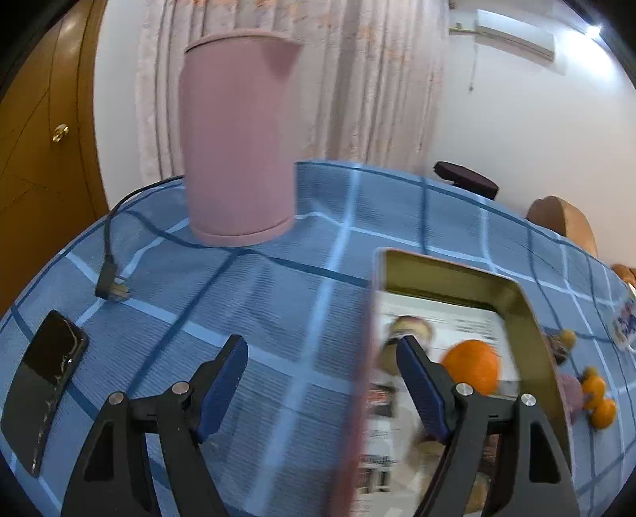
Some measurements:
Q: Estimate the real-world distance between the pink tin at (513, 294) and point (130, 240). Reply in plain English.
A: Best guess: 422 mm.
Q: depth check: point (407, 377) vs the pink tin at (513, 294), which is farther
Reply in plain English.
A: My answer is the pink tin at (513, 294).
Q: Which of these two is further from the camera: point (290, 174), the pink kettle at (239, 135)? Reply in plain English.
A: Point (290, 174) is more distant.
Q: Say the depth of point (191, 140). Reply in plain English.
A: Roughly 189 mm from the viewpoint.
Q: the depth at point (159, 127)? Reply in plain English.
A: It's roughly 522 mm from the lens.
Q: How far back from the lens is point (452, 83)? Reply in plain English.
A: 1594 mm.
